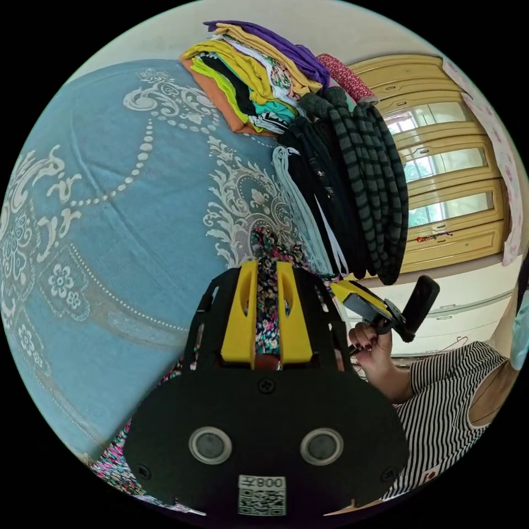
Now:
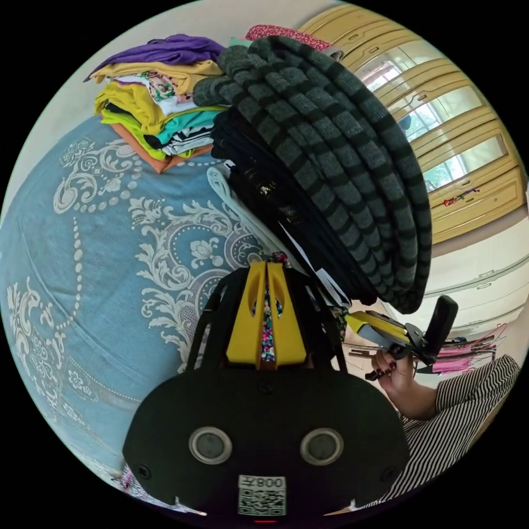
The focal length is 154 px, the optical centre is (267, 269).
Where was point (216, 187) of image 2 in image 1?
[277, 161]
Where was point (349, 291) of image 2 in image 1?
[350, 261]
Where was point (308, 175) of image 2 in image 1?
[355, 171]
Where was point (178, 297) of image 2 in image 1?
[236, 221]
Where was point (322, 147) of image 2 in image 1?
[368, 161]
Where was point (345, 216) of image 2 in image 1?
[366, 199]
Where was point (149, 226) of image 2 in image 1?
[223, 161]
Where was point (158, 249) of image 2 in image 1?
[229, 180]
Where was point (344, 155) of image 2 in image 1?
[376, 168]
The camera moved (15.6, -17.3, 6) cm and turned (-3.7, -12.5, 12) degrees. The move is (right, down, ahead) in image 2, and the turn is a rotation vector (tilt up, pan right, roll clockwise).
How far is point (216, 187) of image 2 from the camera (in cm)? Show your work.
In image 1: (277, 161)
Lens distortion: too large to triangulate
Depth ≈ 30.9 cm
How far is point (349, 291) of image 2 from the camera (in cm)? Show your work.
In image 1: (350, 261)
Lens distortion: too large to triangulate
Depth ≈ 33.7 cm
